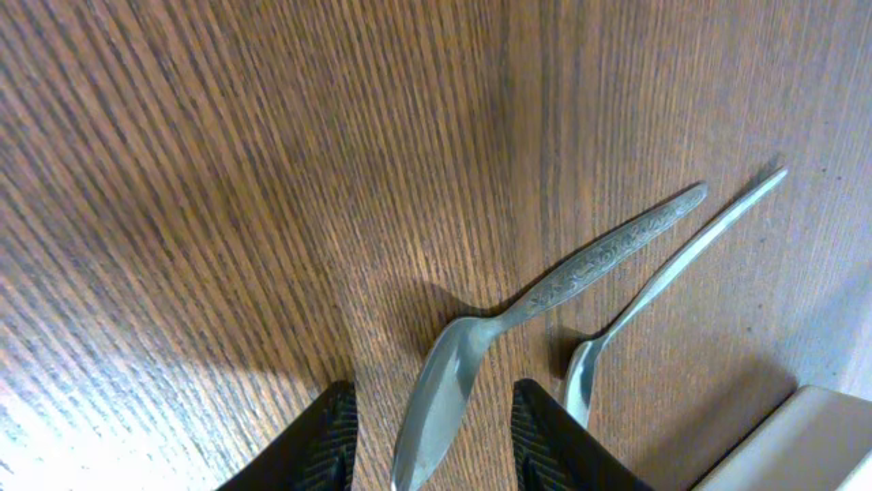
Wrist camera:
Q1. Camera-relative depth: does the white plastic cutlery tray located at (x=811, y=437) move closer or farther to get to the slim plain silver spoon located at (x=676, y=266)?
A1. Closer

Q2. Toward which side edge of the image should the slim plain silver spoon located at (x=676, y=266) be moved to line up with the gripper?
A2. Left

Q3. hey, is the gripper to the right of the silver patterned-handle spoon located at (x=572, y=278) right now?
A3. No

